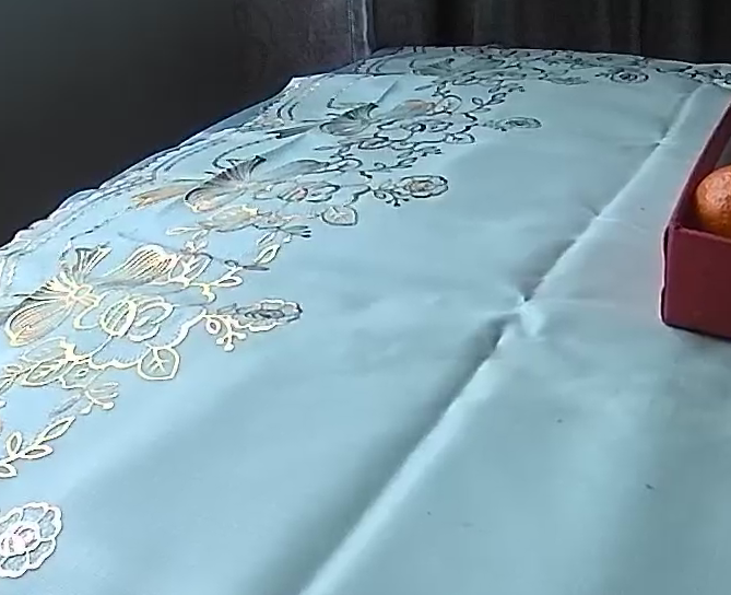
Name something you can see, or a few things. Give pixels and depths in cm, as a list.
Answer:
- bench (457, 431): 21.5 cm

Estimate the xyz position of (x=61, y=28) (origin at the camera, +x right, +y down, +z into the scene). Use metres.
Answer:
(-0.306, -0.270, 0.737)

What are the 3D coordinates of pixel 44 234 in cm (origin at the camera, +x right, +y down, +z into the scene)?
(-16.9, -3.8, 40.5)

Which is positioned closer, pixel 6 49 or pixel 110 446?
pixel 110 446

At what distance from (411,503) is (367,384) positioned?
0.180 feet

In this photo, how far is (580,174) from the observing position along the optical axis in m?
0.374

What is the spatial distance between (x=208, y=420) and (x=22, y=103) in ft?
2.058

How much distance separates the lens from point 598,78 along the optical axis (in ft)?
1.749

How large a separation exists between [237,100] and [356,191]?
1.615 feet

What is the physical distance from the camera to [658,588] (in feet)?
0.511

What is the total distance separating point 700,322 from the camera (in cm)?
23.7

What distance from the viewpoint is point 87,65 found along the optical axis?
763mm

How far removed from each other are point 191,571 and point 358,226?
0.190 meters

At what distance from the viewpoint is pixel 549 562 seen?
16.8 centimetres

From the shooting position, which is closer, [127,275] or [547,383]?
[547,383]

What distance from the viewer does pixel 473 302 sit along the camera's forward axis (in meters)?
0.275

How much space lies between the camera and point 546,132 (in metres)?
0.437
